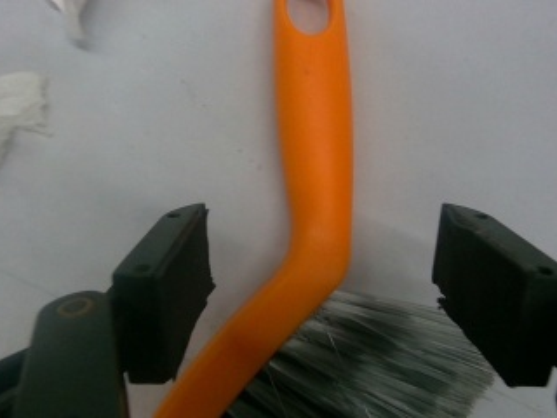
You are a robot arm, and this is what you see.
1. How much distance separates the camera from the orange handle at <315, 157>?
Around 115 millimetres
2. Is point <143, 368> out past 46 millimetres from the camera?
Yep
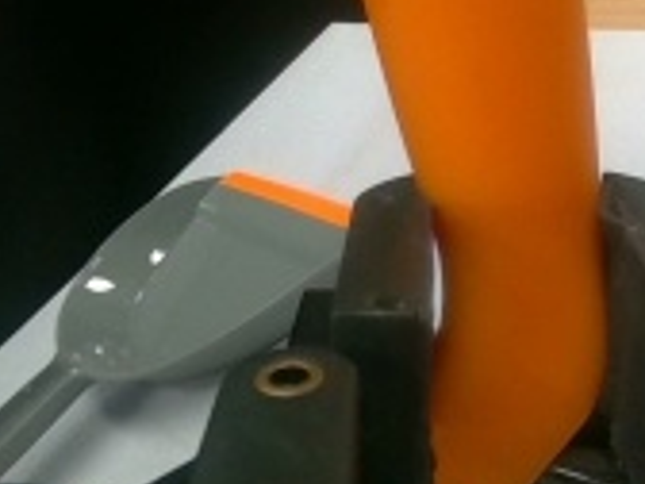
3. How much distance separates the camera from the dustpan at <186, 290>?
Around 487 millimetres
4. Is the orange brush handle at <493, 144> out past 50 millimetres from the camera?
Yep
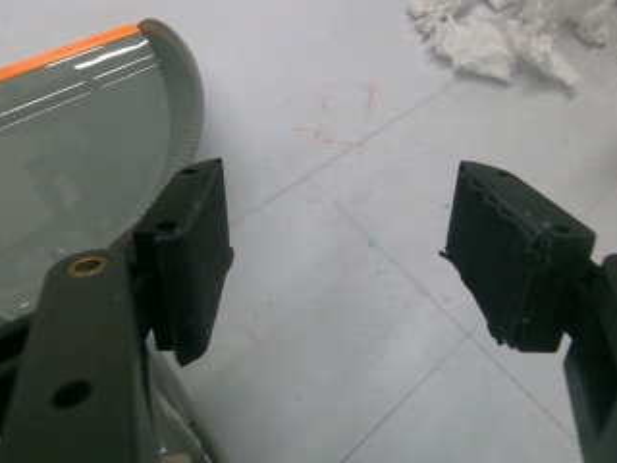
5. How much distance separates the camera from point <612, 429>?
Around 60 millimetres
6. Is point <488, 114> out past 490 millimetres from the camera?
Nope
